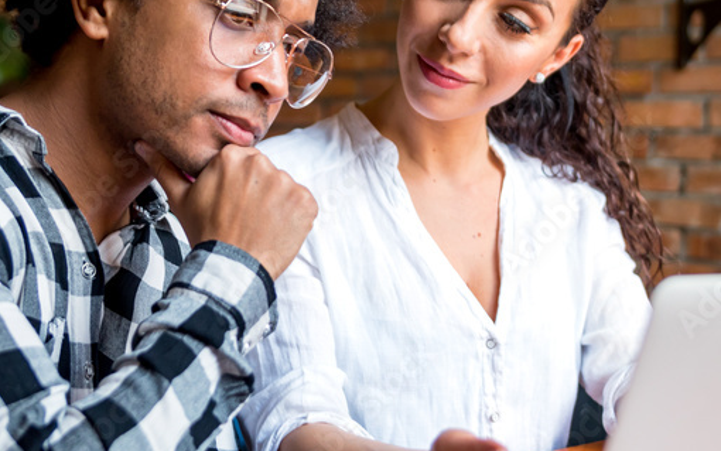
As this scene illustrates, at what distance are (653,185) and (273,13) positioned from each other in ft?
7.35

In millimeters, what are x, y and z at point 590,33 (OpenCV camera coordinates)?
(402, -336, 1889)

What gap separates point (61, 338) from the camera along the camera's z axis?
109cm

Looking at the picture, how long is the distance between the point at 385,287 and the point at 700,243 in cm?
186

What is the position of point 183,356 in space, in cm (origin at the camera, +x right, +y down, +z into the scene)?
(-14, 10, 87)

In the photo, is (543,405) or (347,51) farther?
(347,51)

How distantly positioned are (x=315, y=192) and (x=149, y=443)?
2.51ft

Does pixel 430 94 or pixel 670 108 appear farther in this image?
pixel 670 108

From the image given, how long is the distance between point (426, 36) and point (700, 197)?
1766 mm

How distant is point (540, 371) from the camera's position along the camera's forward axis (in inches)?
61.5

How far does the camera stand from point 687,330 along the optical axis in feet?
1.79

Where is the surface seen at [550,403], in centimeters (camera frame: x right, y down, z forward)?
(28, 26, 158)

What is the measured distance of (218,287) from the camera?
931 mm

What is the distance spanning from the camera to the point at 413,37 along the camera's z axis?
5.30ft

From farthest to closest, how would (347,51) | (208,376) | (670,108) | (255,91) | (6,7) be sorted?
(347,51)
(670,108)
(6,7)
(255,91)
(208,376)

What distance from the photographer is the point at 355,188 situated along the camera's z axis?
1.60 meters

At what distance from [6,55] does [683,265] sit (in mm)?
2694

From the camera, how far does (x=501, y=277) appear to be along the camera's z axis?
1595 millimetres

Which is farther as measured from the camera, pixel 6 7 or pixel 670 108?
pixel 670 108

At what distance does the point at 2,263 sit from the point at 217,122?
12.1 inches

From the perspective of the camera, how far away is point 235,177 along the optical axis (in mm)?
1074

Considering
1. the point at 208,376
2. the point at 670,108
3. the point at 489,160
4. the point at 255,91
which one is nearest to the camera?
the point at 208,376

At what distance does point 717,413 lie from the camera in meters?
0.58
